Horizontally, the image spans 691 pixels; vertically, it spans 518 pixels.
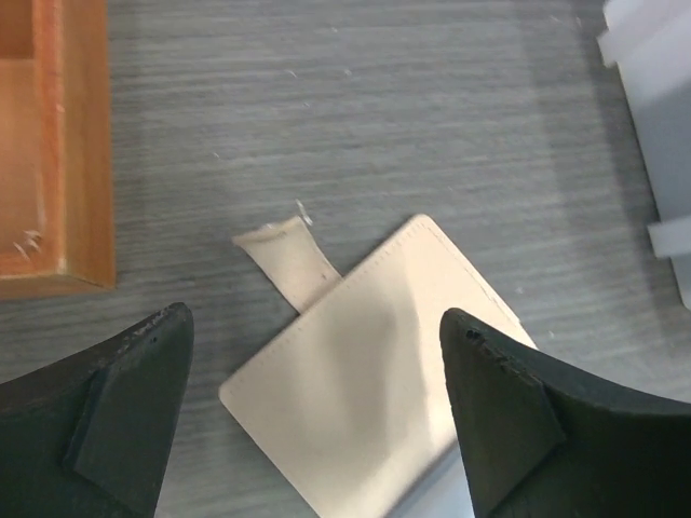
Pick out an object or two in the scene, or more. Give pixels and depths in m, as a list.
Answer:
- orange-brown compartment tray (87, 162): 0.141 m

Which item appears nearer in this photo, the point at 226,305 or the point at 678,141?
the point at 226,305

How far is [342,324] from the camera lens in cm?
17.6

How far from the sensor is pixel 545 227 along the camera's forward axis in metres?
0.202

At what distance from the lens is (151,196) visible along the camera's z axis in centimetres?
16.9

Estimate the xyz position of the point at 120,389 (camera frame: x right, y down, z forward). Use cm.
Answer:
(-4.6, 2.7, 9.3)

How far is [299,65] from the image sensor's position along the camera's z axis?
0.190 metres

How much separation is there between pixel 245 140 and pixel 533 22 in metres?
0.145

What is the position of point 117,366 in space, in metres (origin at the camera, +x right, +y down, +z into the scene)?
(-0.047, 0.022, 0.093)

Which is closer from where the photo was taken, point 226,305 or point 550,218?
point 226,305

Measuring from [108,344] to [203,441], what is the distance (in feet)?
0.226

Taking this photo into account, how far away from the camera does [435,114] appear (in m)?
0.199

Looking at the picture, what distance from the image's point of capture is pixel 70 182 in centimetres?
12.4

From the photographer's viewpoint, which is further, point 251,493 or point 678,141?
point 678,141

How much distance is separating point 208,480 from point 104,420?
8.6 cm

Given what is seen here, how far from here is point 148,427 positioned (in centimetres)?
10.7

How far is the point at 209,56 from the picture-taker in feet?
0.599

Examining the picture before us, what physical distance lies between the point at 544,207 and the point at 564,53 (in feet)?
0.248
